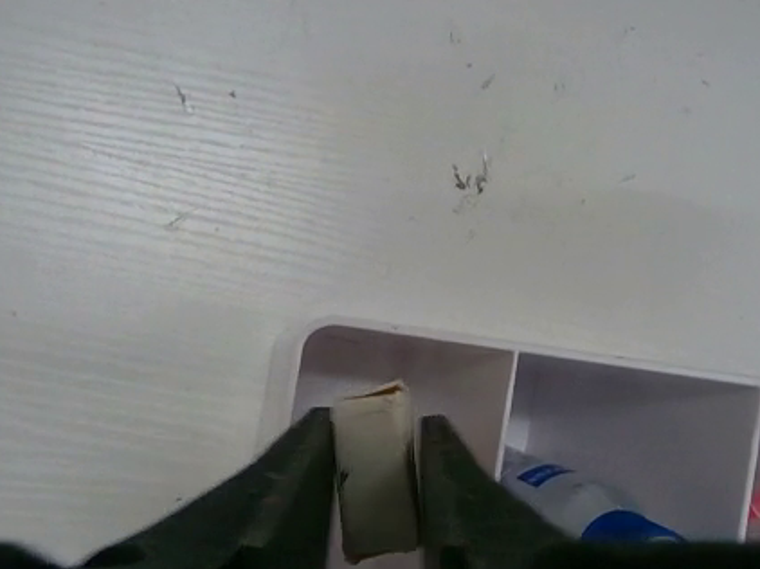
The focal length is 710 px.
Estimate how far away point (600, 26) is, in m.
0.27
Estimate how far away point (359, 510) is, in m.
0.13
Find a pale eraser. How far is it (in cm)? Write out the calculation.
Pixel: (375, 420)
Edges: (370, 393), (382, 553)
Apparent size = sqrt((382 - 370)**2 + (553 - 393)**2) = 160 px
Actual size ~ 3.0 cm
Depth = focal length * actual size / apparent size = 710 * 3.0 / 160 = 13.3 cm
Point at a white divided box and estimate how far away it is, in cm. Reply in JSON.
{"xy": [670, 434], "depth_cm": 17.7}
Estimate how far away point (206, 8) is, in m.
0.23
